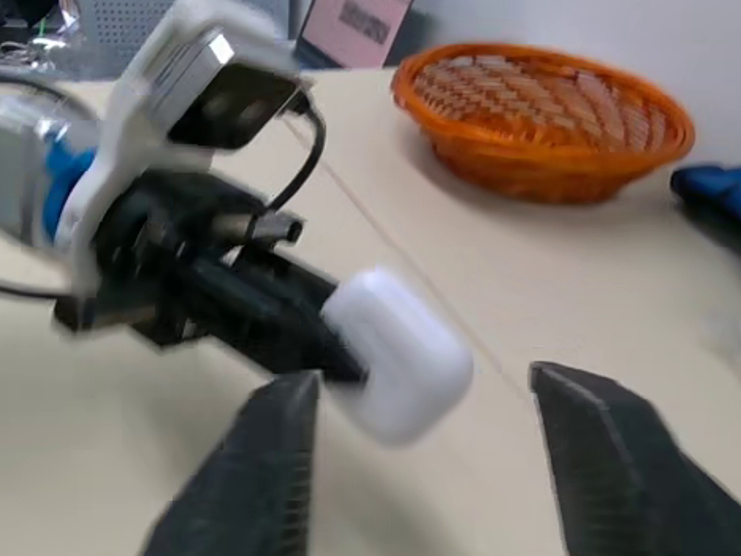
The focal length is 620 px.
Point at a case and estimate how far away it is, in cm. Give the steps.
Pixel: (401, 358)
Opposite edges: (328, 299), (444, 416)
Span in the image = √((444 - 328)² + (416 - 299)²) = 165 px
True span ≈ 5.8 cm
Depth = focal length × true span / span in the image = 620 × 5.8 / 165 = 21.8 cm
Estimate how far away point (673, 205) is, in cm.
60.5
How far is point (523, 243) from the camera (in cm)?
51.5
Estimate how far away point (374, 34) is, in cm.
103.1
